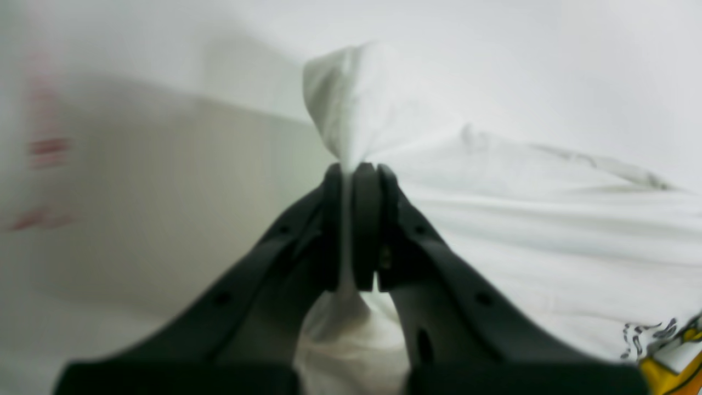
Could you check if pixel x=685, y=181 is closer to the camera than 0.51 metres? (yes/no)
yes
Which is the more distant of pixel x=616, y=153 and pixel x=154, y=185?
That would be pixel x=616, y=153.
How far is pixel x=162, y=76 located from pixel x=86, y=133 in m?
approx 0.048 metres
